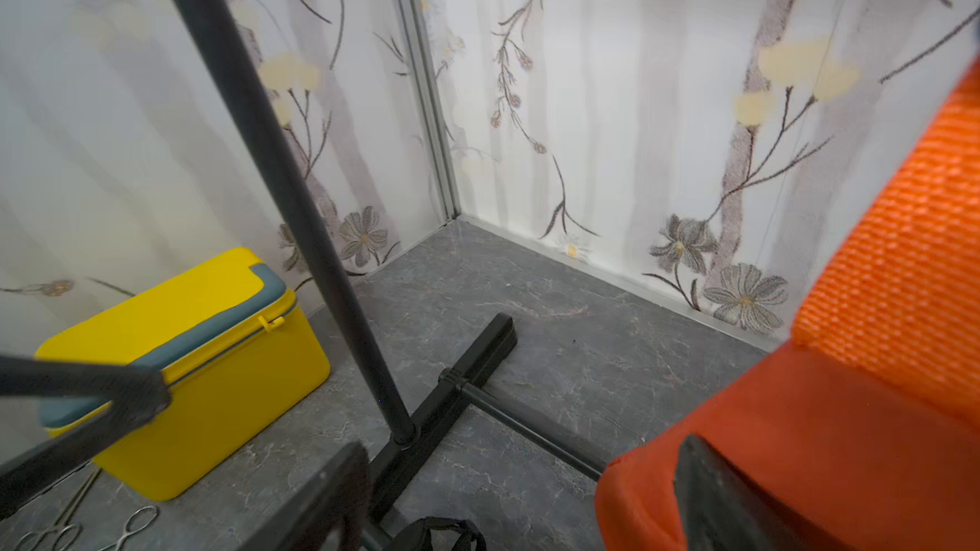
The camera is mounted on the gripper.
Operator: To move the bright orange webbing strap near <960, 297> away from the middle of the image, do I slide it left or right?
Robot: right
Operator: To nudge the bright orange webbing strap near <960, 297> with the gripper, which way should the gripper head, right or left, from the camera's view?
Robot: right
